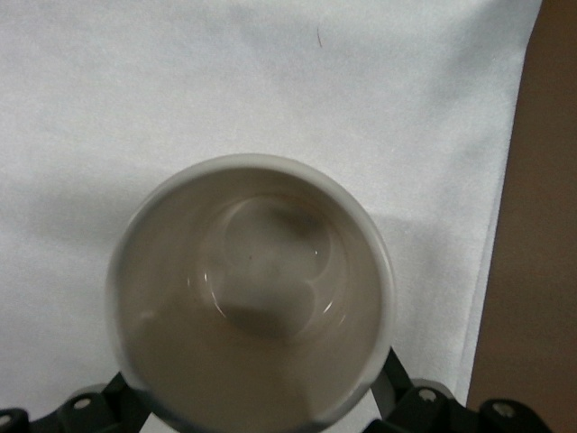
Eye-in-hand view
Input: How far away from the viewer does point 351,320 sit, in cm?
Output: 16.5 cm
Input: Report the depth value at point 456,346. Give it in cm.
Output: 18.4 cm
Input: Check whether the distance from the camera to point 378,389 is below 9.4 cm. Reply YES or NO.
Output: NO
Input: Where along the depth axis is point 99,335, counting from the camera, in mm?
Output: 193 mm
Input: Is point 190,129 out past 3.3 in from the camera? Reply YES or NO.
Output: YES
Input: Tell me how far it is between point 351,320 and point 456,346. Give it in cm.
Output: 6.5 cm
